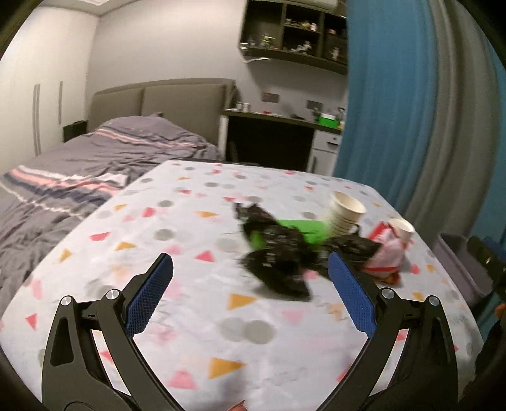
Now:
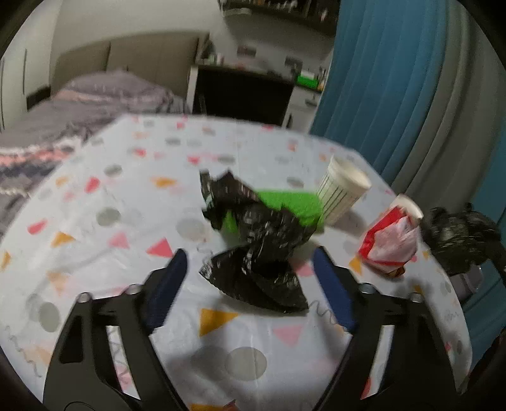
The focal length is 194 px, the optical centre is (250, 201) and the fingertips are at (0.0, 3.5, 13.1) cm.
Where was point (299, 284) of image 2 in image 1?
[303, 280]
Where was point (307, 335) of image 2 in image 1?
[308, 317]
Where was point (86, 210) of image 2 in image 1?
[145, 229]
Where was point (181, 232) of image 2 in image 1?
[221, 246]
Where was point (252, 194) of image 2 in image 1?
[272, 219]
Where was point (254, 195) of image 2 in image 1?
[273, 219]
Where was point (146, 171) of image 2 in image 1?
[191, 206]
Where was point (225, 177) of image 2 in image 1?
[252, 206]
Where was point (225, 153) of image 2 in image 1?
[254, 195]
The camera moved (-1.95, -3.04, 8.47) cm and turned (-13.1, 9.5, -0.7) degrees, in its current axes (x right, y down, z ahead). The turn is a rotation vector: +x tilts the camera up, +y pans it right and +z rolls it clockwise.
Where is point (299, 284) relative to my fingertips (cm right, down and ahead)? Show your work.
In image 1: (303, 280)
Lens distortion: small
Corrected for the turn = (303, 280) rotated by (13.1, -9.5, 0.7) degrees = (267, 231)
Disparity in y = 231 − 284 = -53 px
Pixels from centre = 231 − 201 = 30 px
Depth = (focal length × move down − pixels from centre × move ahead) ÷ disparity = (194 × (-3.04) − 30 × 8.47) ÷ (-53) = (-589.76 − 254.1) ÷ (-53) = -843.86 ÷ (-53) = 15.9 cm
Right of the camera ≈ 4.5 cm
Down from the camera ≈ 7.5 cm
From the fingertips = (right, down, depth) − fingertips = (4.5, 7.5, 15.9) − (0.0, 3.5, 13.1) = (4.5, 4.0, 2.8) cm
Between the fingers? no
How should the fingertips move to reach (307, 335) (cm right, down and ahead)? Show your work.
In image 1: (308, 317)
Lens distortion: too large to triangulate
Depth ≈ 13.6 cm
Right of the camera ≈ 5.1 cm
Down from the camera ≈ 12.0 cm
From the fingertips = (right, down, depth) − fingertips = (5.1, 12.0, 13.6) − (0.0, 3.5, 13.1) = (5.1, 8.5, 0.5) cm
Between the fingers? no
